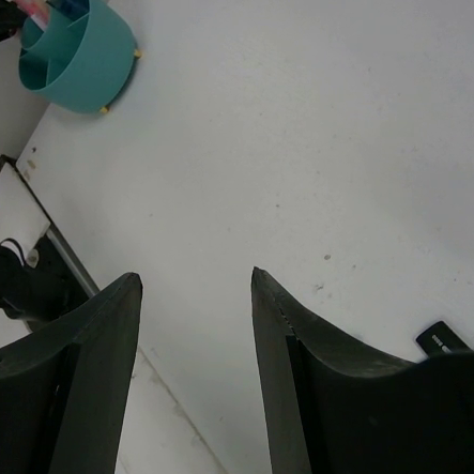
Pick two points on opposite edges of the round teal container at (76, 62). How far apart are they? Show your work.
Actual size ≈ 13.8 cm
Edges: (39, 93), (112, 11)
Size in pixels = sqrt((112 - 39)^2 + (93 - 11)^2) = 110 px
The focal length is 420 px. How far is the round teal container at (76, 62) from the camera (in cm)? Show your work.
Distance from the camera = focal length * actual size / size in pixels = 420 * 13.8 / 110 = 52.7 cm
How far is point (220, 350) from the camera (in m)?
0.41
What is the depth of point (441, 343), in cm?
29.5
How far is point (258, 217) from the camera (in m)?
0.41
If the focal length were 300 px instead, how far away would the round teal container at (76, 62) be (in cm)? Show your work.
Distance from the camera = focal length * actual size / size in pixels = 300 * 13.8 / 110 = 37.6 cm
